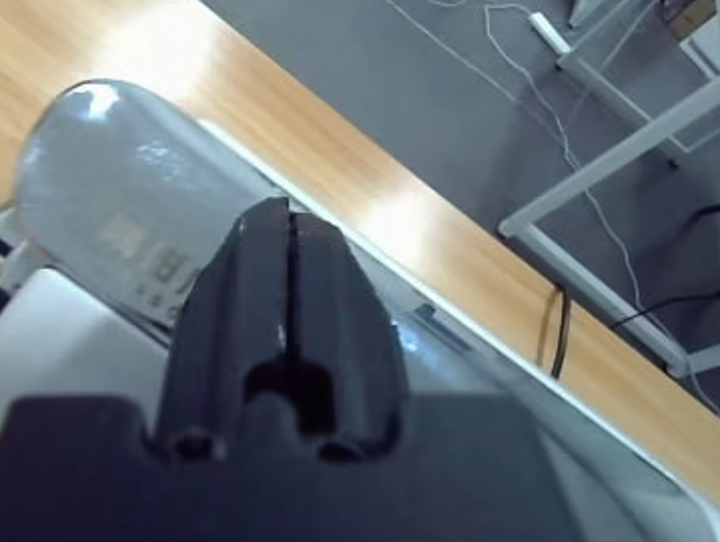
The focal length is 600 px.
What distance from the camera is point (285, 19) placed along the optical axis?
75.62 inches

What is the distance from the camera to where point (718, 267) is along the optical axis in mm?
2683

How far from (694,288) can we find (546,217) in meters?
0.765

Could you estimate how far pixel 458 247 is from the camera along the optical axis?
0.510 m

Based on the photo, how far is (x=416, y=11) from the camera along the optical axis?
240.0cm

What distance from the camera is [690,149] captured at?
3.082 metres

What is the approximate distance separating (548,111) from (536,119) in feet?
0.447

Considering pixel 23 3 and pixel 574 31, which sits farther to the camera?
pixel 574 31

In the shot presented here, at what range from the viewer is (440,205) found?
1.708 feet

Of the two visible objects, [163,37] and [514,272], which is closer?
[163,37]

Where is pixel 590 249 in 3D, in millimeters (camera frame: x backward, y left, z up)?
(-2193, -780, 74)

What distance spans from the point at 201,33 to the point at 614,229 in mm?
2173

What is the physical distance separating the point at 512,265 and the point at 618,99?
8.885 feet

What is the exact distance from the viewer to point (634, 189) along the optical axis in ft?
8.573

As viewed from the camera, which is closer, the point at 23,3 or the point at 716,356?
the point at 23,3

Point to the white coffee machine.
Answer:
(39,372)

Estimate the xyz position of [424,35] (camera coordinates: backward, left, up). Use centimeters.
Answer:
(-234.6, -24.4, 91.0)

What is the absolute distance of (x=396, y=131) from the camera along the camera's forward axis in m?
1.936
